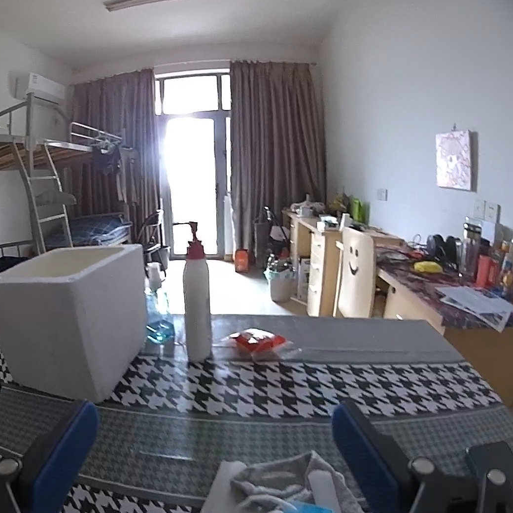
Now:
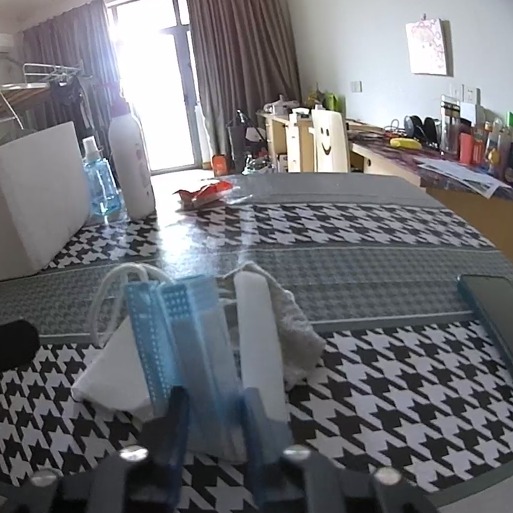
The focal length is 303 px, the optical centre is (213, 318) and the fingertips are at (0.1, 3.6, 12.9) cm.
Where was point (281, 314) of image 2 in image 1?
[341, 500]
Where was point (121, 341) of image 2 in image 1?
out of view
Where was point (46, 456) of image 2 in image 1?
out of view
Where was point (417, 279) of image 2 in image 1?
[435, 452]
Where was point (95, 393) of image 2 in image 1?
out of view
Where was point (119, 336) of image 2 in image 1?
out of view
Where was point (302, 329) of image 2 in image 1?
[356, 511]
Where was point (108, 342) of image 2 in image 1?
out of view
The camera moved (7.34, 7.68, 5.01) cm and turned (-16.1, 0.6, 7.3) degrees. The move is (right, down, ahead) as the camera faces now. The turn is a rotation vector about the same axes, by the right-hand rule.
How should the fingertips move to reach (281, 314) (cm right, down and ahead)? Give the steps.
In image 1: (341, 500)
Lens distortion: too large to triangulate
Depth ≈ 18.0 cm
Right of the camera = (x - centre x) · depth / focal length = (281 - 213) · 18.0 / 303 = 4.0 cm
Down from the camera = (y - centre y) · depth / focal length = (314 - 318) · 18.0 / 303 = -0.2 cm
Offset = (right, down, depth) - fingertips = (4.0, -0.2, 18.0) - (0.1, 3.6, 12.9) = (3.9, -3.8, 5.1) cm
Would closing now pinch that exact spot? no
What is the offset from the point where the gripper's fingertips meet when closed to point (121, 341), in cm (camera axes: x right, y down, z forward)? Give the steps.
In image 1: out of view, so can't triangulate
Depth ≈ 19.0 cm
Right of the camera ≈ -6.0 cm
Down from the camera ≈ 1.5 cm
Offset = (right, down, depth) - fingertips = (-6.0, 1.5, 19.0) - (0.1, 3.6, 12.9) = (-6.1, -2.1, 6.1) cm
Would closing now pinch that exact spot? no
